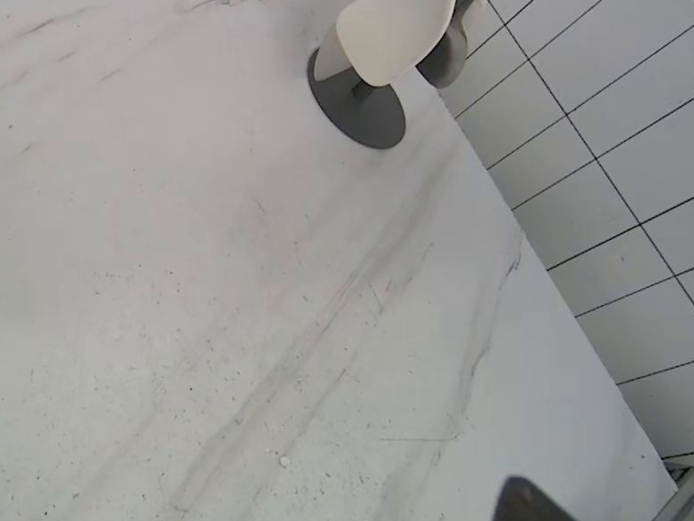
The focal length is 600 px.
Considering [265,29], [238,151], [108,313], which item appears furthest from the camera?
[265,29]

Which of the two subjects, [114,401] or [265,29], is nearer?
[114,401]

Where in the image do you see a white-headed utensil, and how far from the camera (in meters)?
(398, 29), 0.595 meters

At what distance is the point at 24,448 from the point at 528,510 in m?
0.328

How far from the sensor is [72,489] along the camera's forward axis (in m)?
0.352

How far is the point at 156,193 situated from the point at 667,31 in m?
0.587

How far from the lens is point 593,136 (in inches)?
32.08

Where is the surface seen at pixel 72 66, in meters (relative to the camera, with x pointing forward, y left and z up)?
(0.464, 0.231, 0.154)

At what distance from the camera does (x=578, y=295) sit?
0.872 metres

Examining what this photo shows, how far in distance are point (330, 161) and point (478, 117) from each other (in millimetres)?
334

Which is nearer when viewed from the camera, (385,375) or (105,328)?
(105,328)

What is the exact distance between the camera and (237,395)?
45.5 cm

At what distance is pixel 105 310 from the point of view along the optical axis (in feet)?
1.333

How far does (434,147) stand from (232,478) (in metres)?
0.476

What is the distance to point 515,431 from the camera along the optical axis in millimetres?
648

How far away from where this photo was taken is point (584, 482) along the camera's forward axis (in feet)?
2.236

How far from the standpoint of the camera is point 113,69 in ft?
1.618

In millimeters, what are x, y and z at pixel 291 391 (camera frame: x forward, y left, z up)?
(490, 48, -93)
